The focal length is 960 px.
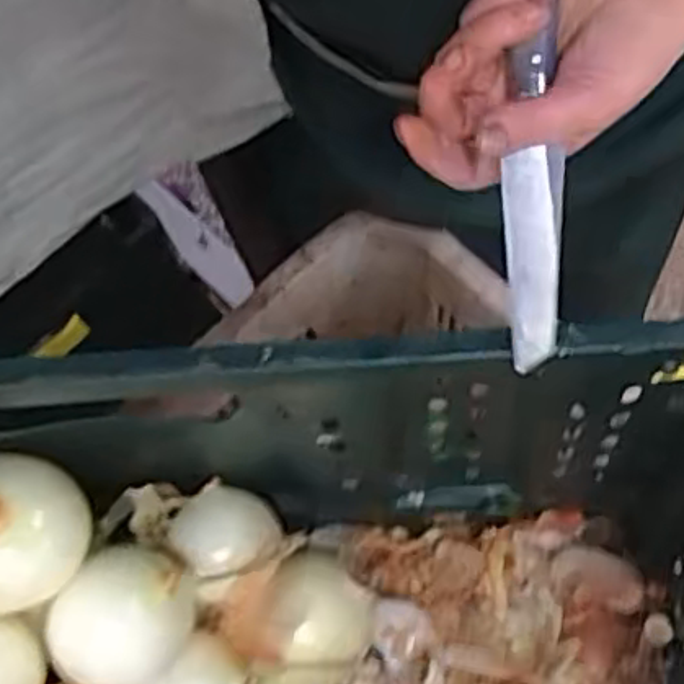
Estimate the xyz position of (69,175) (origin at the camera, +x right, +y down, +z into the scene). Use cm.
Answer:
(-15.9, -9.9, 60.0)

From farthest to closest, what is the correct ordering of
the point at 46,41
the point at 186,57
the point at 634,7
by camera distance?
the point at 186,57, the point at 46,41, the point at 634,7

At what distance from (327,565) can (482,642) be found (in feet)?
0.375

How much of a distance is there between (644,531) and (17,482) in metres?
0.356

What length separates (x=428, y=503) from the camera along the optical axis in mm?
602

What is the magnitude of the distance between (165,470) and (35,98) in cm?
21.7

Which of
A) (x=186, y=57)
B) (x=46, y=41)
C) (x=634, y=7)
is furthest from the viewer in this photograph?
(x=186, y=57)

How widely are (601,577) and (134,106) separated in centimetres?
40.7

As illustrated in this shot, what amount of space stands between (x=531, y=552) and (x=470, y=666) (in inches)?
3.14

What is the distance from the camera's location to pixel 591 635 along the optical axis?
1.885ft

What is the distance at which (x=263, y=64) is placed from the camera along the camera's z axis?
616 millimetres

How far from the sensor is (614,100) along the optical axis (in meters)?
0.381

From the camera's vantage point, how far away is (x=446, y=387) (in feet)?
1.513

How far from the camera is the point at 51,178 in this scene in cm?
59.4

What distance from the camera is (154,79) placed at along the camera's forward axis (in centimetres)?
59.1

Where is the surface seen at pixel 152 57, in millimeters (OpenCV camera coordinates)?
(-108, -166, 581)

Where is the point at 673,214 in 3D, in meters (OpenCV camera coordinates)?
(0.268, -0.103, 0.743)

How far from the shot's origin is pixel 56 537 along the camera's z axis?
48.8cm

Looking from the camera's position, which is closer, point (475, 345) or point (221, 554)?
point (475, 345)

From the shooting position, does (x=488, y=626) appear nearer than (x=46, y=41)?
No

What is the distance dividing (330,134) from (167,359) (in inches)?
10.77

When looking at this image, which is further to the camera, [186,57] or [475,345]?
[186,57]

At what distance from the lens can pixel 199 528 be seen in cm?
54.7
